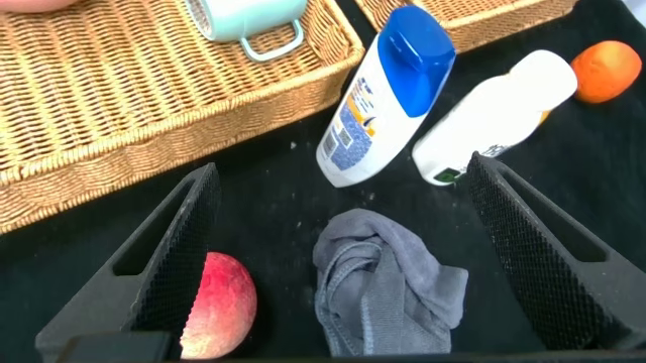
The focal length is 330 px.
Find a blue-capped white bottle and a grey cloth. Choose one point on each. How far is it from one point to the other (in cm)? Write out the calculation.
Blue-capped white bottle: pixel (389, 99), depth: about 19.7 cm
Grey cloth: pixel (389, 293), depth: about 21.9 cm
Difference in the image plane: about 12.6 cm
Depth difference = 21.9 - 19.7 = 2.2 cm
Distance = sqrt(difference in the image plane^2 + depth difference^2) = sqrt(12.6^2 + 2.2^2) = 12.8 cm
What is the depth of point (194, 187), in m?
0.103
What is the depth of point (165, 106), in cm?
29.1
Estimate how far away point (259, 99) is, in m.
0.253
